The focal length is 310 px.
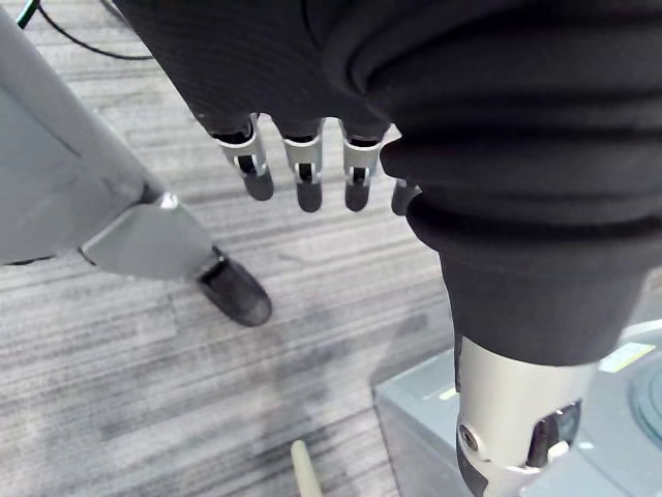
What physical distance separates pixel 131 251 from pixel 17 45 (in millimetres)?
141

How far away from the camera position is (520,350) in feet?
0.263

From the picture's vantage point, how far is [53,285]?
1.412 ft

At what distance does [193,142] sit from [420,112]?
0.523 metres

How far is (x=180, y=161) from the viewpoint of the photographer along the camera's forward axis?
0.489 metres

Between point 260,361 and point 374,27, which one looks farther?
point 260,361

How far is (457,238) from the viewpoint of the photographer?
73mm

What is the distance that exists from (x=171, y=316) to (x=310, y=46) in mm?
488

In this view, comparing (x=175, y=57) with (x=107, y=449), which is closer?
(x=175, y=57)

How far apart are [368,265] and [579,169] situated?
0.509 metres

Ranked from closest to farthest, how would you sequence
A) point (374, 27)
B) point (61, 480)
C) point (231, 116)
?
point (374, 27), point (231, 116), point (61, 480)

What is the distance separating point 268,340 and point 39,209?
0.389 m

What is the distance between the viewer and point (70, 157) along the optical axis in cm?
14.7

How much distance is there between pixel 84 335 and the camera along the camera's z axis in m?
0.438

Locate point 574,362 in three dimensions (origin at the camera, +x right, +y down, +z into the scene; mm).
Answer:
(59, 26, 79)

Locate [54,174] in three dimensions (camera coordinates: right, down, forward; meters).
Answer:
(-0.135, -0.040, 0.146)

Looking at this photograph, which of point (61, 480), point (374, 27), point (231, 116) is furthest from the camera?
point (61, 480)

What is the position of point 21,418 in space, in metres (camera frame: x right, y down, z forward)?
(-0.430, 0.213, 0.412)

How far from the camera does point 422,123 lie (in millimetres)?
66

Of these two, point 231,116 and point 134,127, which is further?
point 134,127

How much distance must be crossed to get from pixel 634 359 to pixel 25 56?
53.9cm

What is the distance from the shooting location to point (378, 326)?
1.838 ft

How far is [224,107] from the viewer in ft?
0.309
